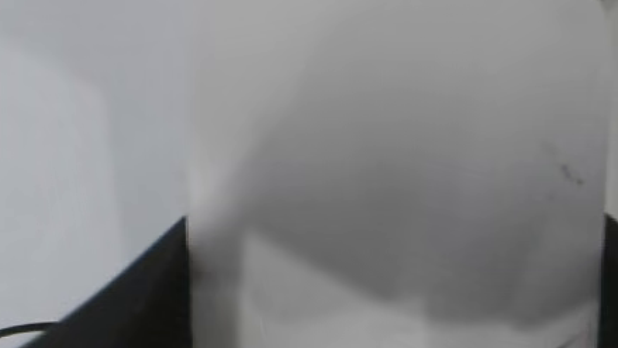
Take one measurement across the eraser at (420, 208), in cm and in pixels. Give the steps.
Actual span ≈ 6.0 cm
Endpoints: (189, 207), (603, 209)
Span in pixels = √((603 − 189)² + (209 − 207)²) = 414 px
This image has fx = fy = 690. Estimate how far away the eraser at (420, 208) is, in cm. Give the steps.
Distance from the camera = focal length × actual span ÷ span in pixels = 690 × 6.0 ÷ 414 = 10.0 cm
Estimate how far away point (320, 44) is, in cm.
9.8
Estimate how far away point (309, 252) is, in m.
0.100
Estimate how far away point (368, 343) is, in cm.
10.0
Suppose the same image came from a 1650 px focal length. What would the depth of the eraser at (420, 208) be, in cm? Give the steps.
Distance from the camera = focal length × actual span ÷ span in pixels = 1650 × 6.0 ÷ 414 = 23.9 cm
